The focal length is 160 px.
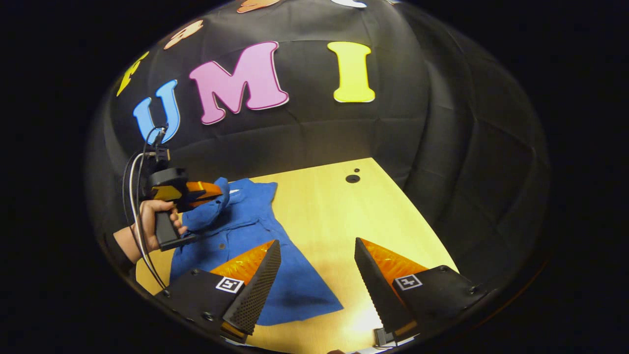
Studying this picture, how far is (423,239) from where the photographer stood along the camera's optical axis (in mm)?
300

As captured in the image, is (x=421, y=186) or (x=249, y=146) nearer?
(x=249, y=146)

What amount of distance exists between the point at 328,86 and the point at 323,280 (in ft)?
2.10

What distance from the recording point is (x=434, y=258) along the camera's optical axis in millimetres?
242

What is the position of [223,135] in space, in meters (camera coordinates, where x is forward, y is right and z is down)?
(0.523, -0.368, -0.206)

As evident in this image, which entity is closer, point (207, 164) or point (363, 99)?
point (363, 99)

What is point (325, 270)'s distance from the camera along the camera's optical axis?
11.42 inches

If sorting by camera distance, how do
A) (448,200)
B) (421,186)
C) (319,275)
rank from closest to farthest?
(319,275)
(448,200)
(421,186)

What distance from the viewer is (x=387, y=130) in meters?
0.60

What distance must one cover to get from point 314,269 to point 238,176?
581 millimetres

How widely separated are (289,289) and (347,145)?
613mm

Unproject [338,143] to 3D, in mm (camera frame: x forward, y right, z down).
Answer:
(633, 94, -178)

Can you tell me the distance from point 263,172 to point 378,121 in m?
0.56

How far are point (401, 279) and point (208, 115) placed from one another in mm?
696

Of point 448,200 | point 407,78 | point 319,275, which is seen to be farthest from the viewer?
point 448,200

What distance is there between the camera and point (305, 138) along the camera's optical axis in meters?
0.60

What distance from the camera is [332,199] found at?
1.651 feet

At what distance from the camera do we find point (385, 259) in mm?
97

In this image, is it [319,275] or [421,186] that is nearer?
[319,275]

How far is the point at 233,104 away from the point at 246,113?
6.7 centimetres

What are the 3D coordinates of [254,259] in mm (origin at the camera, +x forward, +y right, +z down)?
(101, -47, 69)

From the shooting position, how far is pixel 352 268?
0.28 meters

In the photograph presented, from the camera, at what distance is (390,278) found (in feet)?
0.24
